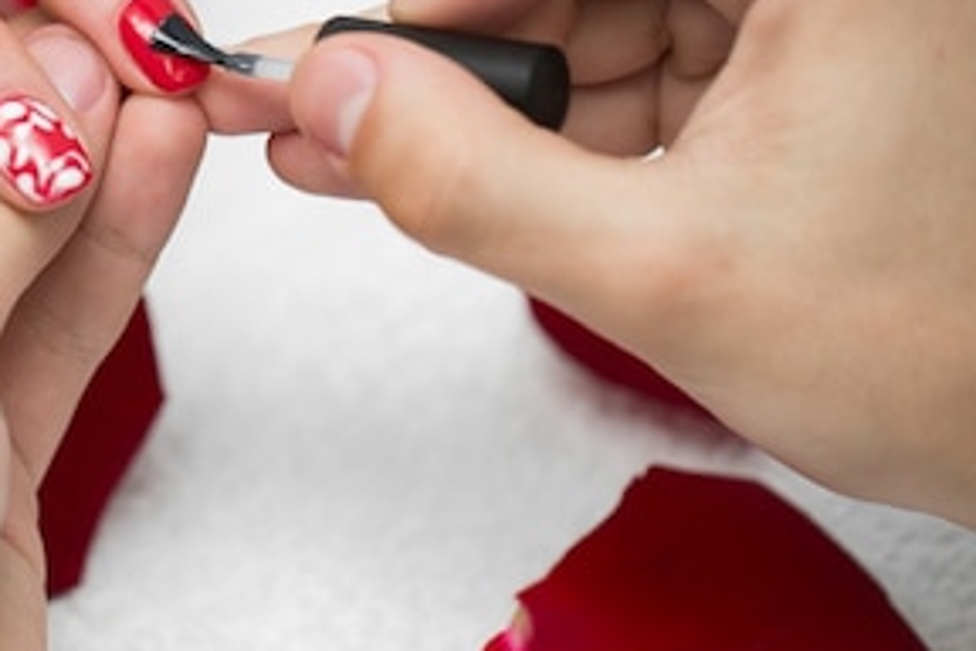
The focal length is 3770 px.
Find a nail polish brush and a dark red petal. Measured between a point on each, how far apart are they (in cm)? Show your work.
Nail polish brush: pixel (472, 52), depth ≈ 50.5 cm
Dark red petal: pixel (720, 632), depth ≈ 53.7 cm
Offset across the image ≈ 9.0 cm
Depth offset = 53.7 - 50.5 = 3.2 cm
Total distance = sqrt(offset across the image^2 + depth offset^2) = sqrt(9.0^2 + 3.2^2) = 9.6 cm
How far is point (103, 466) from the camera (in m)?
0.57
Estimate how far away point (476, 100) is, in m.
0.49
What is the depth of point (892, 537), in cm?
57.1
